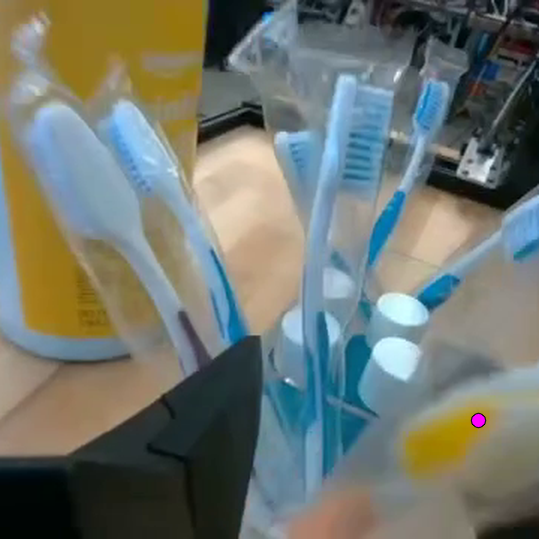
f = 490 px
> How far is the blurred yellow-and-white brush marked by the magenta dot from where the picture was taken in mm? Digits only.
81
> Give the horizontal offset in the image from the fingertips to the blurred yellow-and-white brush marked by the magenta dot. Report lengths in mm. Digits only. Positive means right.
+20
